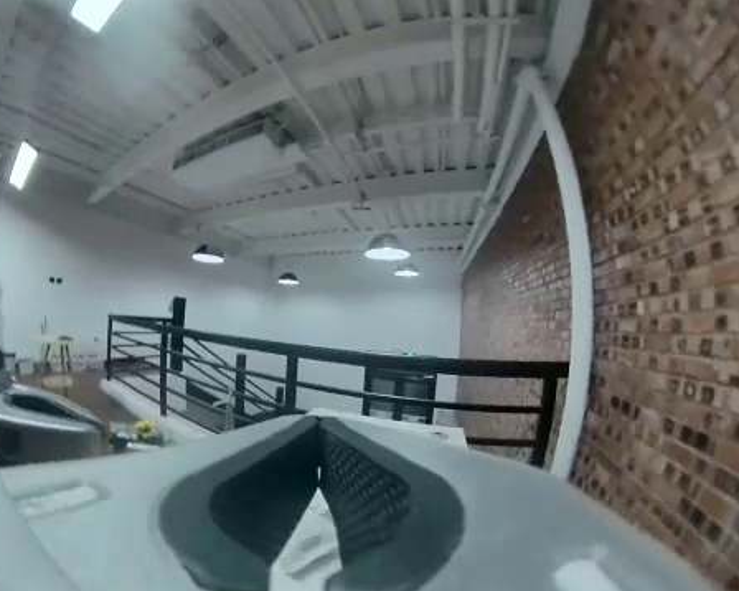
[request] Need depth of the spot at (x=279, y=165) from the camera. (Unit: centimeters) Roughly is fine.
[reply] Estimated at 227 cm.
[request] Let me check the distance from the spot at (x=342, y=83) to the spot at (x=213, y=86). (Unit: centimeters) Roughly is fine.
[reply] approx 112 cm
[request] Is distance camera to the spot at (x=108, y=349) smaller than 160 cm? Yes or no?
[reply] no
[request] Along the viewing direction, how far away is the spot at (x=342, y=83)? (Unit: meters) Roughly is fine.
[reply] Roughly 1.68 m.
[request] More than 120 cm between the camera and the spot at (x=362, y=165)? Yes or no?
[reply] yes
